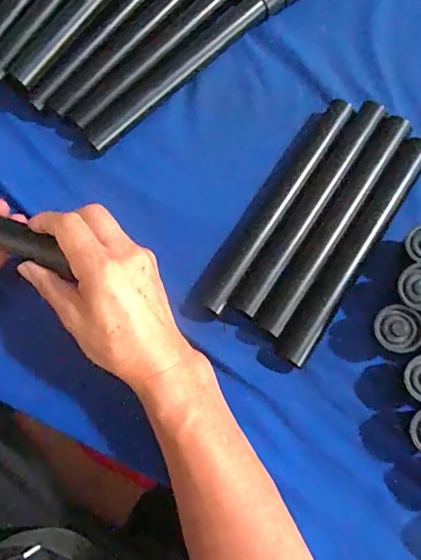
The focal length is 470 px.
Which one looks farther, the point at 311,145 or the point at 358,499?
the point at 311,145

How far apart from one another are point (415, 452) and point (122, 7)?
46.8 centimetres

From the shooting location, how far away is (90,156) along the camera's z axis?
444 millimetres

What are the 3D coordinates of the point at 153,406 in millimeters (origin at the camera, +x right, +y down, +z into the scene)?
(-39, 86, 321)

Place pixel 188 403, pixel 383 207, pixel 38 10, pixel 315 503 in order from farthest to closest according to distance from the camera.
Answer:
pixel 38 10
pixel 383 207
pixel 315 503
pixel 188 403

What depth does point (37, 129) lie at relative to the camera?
458 mm

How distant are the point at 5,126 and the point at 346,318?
37.0 centimetres

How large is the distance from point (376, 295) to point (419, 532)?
0.174 meters

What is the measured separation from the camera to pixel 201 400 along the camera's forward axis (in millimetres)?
325

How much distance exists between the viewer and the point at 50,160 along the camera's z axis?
454mm

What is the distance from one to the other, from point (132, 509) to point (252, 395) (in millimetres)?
199

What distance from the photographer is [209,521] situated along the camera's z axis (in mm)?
305

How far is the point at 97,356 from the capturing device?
0.325m

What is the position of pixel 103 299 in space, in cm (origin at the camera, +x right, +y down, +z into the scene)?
(-7.0, 1.3, 30.8)

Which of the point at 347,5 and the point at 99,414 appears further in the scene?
the point at 347,5

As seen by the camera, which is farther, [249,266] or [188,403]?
[249,266]

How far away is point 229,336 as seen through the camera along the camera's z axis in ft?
1.265

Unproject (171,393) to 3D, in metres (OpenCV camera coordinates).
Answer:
(-0.026, 0.077, 0.319)

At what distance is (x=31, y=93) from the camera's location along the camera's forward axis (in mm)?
449

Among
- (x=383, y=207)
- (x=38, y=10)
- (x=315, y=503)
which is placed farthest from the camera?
(x=38, y=10)

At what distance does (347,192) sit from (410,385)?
163mm

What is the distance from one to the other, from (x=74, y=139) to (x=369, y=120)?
271mm

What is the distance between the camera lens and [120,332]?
314mm
